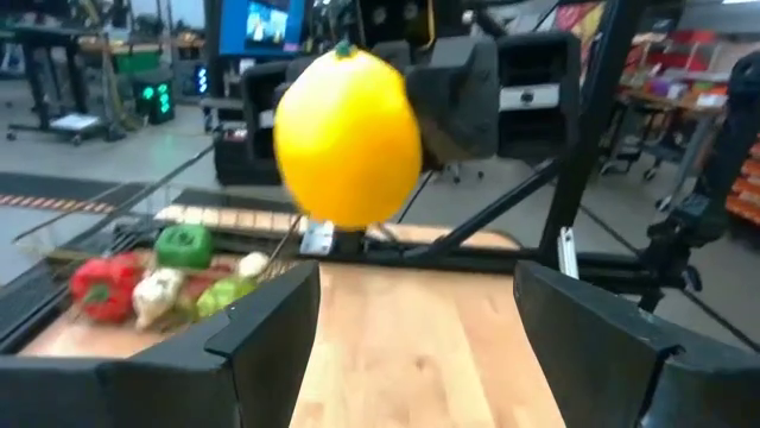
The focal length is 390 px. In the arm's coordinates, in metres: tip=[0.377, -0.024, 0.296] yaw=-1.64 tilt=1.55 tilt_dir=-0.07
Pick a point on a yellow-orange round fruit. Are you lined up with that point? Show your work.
Yellow-orange round fruit: at (347, 130)
Spot straight below the gripper: below the image
Gap right in the image ≈ -0.026 m
Gap up in the image ≈ 0.027 m
Image right, in the arm's axes = (cos(yaw), sin(yaw)) = (cos(-1.64), sin(-1.64)) = (-0.069, -0.998)
Image up, in the arm's axes = (-sin(yaw), cos(yaw)) = (0.998, -0.069)
Move = gap right × image right + gap up × image up = -0.026 × (-0.069, -0.998) + 0.027 × (0.998, -0.069) = (0.029, 0.024) m
New position = tip + move = (0.377, -0.024) + (0.029, 0.024) = (0.406, 0.000) m
Distance to move = √(0.029² + 0.024²) = 0.038 m
Lined up (within 0.02 m)? 0.038 ≥ 0.02, so no
